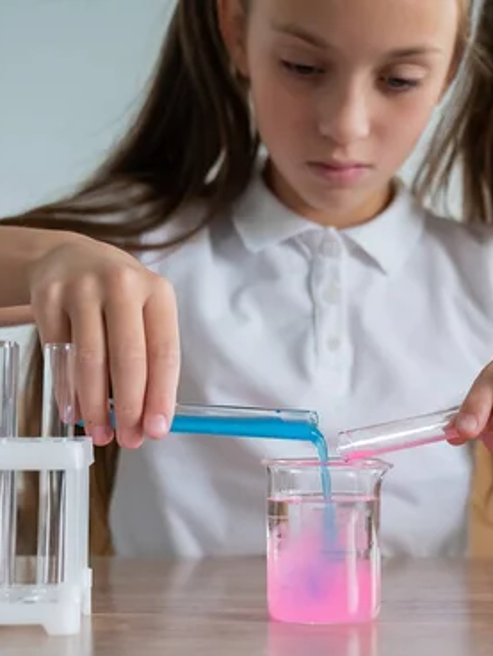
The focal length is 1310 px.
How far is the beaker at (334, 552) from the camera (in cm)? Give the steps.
Endpoints: (332, 460), (332, 623)
Physical size ≈ 9.0 cm
Size in the image = 623 − 460 = 163 px
Depth = focal length × physical size / size in the image = 1310 × 9.0 / 163 = 72.3 cm
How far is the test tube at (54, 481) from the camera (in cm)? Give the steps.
Endpoints: (62, 344), (52, 584)
Physical size ≈ 13.3 cm
Size in the image = √((62 − 52)² + (584 − 344)²) = 240 px
Depth = focal length × physical size / size in the image = 1310 × 13.3 / 240 = 72.6 cm
